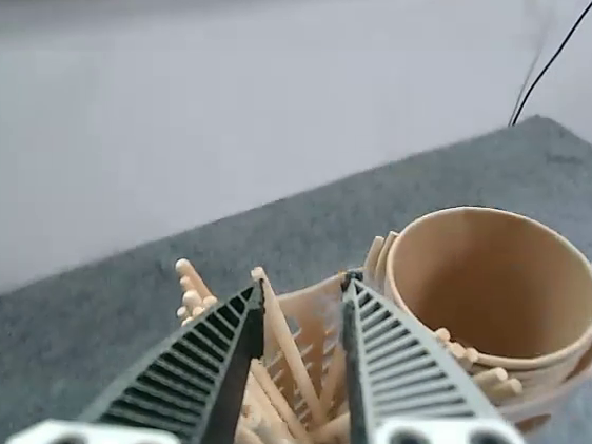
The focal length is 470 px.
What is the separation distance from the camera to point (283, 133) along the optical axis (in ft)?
1.551

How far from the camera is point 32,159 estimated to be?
1.206 feet

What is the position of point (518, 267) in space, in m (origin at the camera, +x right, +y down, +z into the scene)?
(0.096, 0.020, 0.208)

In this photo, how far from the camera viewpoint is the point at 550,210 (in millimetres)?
505

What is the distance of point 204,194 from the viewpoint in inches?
18.37

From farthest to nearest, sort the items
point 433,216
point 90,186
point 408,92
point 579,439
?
point 408,92, point 90,186, point 579,439, point 433,216

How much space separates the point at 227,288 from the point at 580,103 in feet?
1.983

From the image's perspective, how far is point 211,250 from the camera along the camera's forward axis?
1.513 feet

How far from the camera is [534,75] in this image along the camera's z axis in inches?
24.42

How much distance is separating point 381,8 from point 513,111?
287 mm

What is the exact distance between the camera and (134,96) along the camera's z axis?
0.379 meters

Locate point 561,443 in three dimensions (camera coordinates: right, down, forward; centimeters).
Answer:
(17.3, 14.4, 31.4)

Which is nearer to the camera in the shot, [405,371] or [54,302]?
[405,371]

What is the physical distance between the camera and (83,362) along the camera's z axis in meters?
0.364

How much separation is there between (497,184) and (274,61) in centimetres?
29.1

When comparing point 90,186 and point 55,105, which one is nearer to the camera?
point 55,105

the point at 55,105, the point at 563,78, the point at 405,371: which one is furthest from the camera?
the point at 563,78

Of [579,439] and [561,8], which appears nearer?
[579,439]

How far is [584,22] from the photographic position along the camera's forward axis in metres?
0.608

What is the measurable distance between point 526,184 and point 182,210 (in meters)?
0.379

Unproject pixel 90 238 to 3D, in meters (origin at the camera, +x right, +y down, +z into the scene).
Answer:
(-0.188, 0.015, 0.432)

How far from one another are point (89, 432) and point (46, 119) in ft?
1.114

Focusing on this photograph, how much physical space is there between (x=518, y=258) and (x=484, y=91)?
441mm
